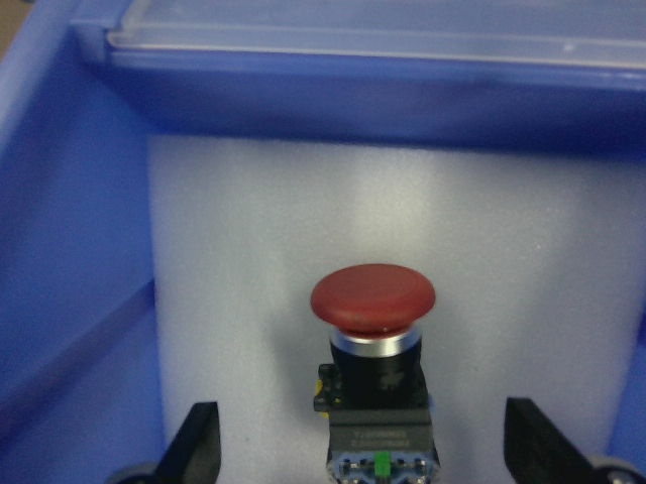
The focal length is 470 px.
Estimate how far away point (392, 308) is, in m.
0.14
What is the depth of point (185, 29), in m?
0.12
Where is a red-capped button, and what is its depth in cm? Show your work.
Location: (373, 300)
Opposite edges: (310, 300), (434, 300)
Span in pixels = 434 - 310 = 124 px
True span ≈ 4.0 cm
Distance = focal length × true span / span in pixels = 470 × 4.0 / 124 = 15.2 cm
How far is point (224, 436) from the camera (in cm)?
19.2
